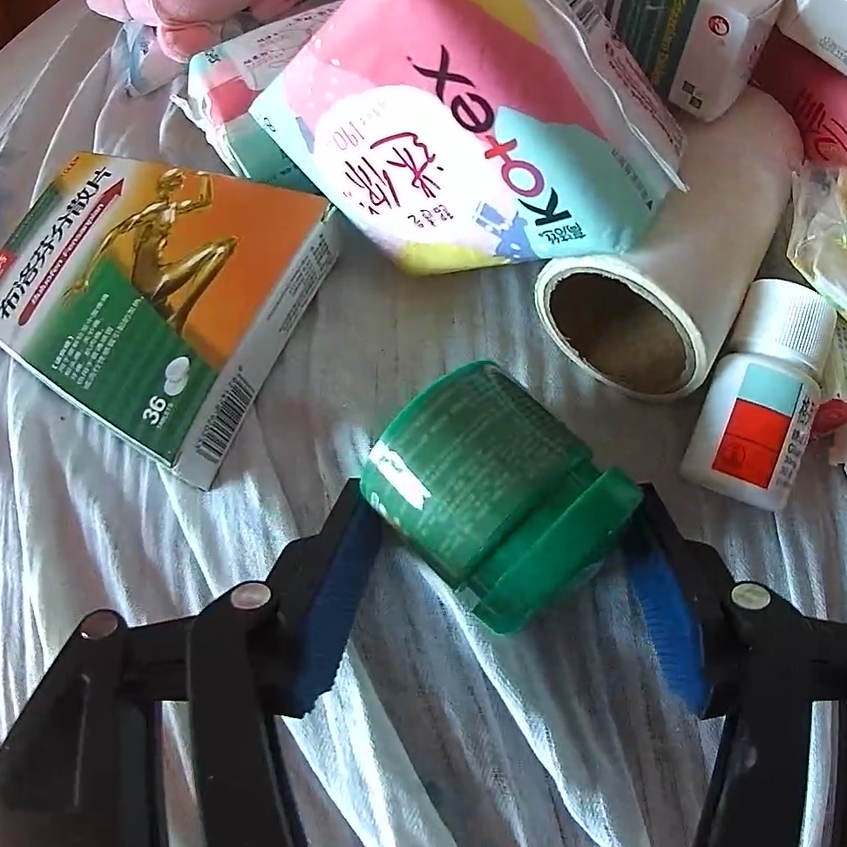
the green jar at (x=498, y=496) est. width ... 42 millimeters.
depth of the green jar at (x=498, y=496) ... 84 millimeters.
